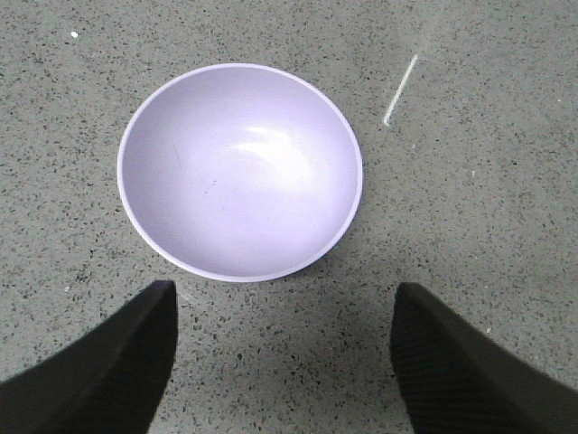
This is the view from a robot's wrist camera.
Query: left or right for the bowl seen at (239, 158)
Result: Left.
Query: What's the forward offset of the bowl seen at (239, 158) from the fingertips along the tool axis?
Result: Approximately 18.7 cm.
